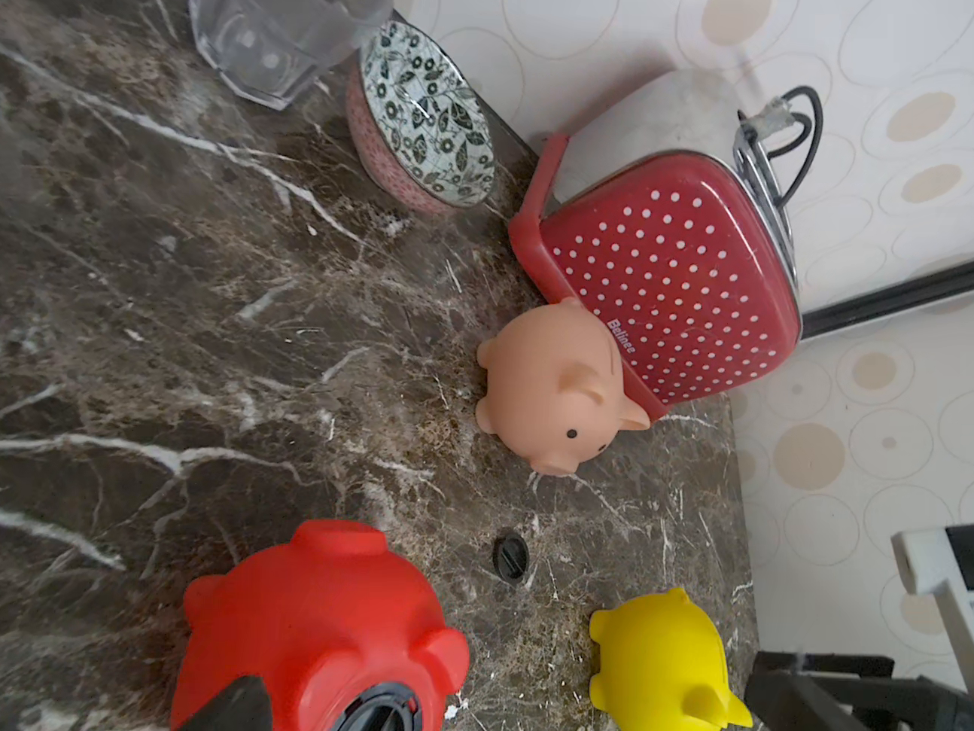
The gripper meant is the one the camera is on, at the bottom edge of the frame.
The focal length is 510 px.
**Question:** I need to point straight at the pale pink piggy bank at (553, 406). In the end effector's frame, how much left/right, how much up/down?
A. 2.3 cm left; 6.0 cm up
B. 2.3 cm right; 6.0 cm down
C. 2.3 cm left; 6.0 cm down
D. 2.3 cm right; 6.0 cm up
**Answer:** B. 2.3 cm right; 6.0 cm down

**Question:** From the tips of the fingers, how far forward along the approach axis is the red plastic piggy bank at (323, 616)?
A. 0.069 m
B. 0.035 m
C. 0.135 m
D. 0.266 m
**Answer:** A. 0.069 m

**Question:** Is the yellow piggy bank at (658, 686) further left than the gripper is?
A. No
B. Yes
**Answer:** A. No

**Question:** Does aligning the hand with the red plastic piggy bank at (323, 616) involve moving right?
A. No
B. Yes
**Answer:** A. No

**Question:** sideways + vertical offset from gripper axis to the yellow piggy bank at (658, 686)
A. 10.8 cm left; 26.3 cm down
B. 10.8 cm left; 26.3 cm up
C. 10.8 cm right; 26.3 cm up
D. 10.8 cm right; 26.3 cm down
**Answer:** D. 10.8 cm right; 26.3 cm down

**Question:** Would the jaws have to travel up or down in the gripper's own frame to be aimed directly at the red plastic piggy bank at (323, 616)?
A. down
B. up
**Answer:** A. down

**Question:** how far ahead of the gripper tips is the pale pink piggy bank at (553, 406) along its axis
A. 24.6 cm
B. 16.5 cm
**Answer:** A. 24.6 cm

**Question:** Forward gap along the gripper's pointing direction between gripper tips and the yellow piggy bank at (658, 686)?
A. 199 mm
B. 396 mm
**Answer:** A. 199 mm

